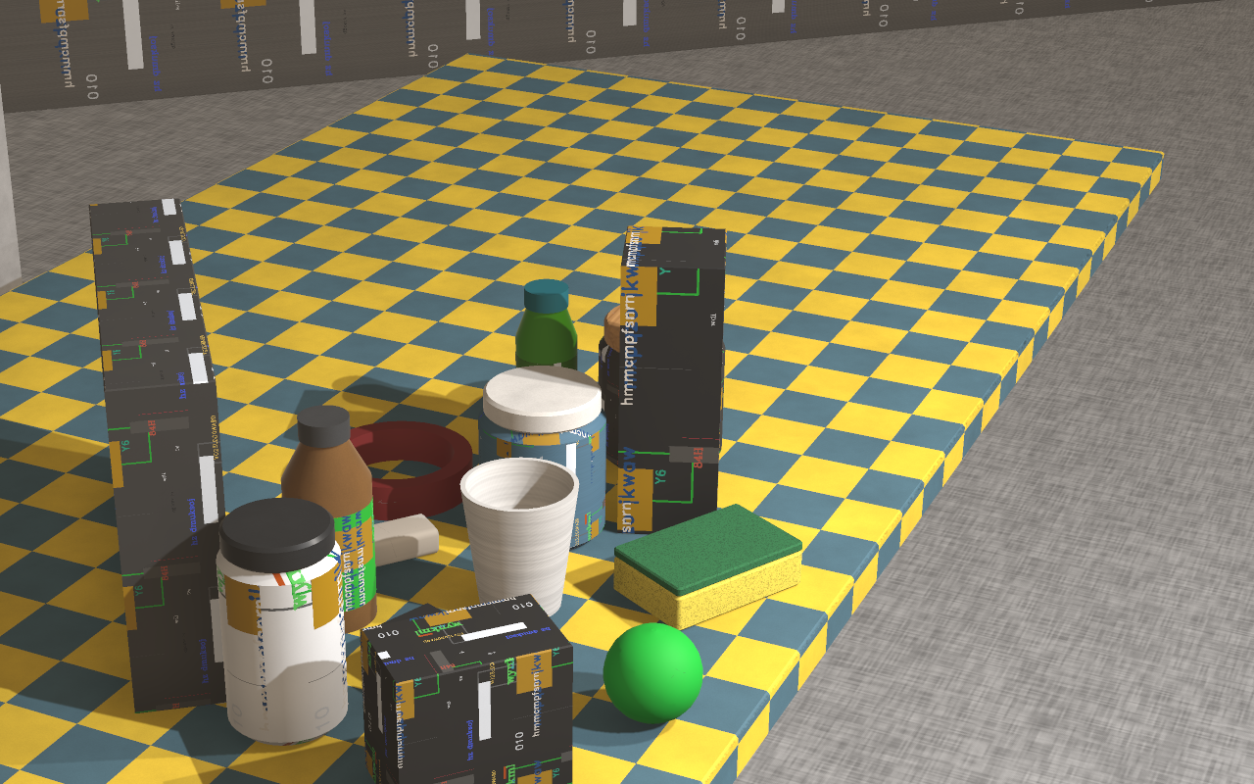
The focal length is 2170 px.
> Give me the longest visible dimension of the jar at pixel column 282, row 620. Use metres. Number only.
0.13
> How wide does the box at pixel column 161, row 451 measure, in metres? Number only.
0.06
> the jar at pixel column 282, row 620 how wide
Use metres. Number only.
0.06
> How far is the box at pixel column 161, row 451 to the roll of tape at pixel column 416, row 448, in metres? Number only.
0.36
